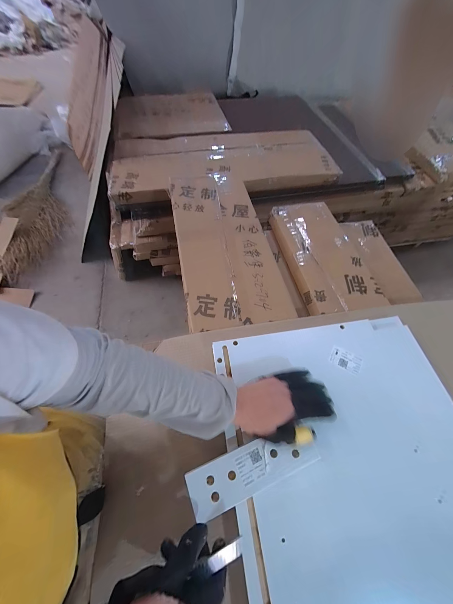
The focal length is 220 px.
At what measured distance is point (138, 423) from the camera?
16.64 inches

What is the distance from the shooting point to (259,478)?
0.32 metres

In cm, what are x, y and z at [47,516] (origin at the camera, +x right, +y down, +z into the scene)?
(-14.8, 17.7, 18.3)

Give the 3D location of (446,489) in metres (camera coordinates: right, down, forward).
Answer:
(0.329, 0.281, 0.331)

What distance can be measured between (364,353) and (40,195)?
90.53 inches

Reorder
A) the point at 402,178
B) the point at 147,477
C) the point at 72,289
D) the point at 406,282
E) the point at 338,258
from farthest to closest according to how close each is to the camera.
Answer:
the point at 72,289 > the point at 402,178 > the point at 406,282 > the point at 338,258 > the point at 147,477

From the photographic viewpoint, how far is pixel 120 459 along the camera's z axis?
1.327ft

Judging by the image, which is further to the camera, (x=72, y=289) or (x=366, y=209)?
(x=72, y=289)

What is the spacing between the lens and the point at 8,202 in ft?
5.67

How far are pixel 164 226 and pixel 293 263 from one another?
2.416ft

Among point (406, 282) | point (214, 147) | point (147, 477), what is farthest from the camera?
point (214, 147)

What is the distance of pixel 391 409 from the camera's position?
0.39 m

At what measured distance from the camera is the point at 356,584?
302 millimetres

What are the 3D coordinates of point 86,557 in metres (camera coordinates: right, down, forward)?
(-0.190, 0.345, 0.298)

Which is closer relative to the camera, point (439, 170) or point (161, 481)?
point (161, 481)

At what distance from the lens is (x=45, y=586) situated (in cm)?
18.0

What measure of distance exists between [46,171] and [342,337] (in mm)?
2529

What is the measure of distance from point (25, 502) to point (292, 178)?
4.211ft

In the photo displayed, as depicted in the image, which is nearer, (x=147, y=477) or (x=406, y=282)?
(x=147, y=477)

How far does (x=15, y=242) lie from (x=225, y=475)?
1934 mm

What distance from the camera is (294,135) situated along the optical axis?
1.26 m

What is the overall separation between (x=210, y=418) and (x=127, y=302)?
131.0cm

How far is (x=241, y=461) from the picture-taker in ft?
1.09
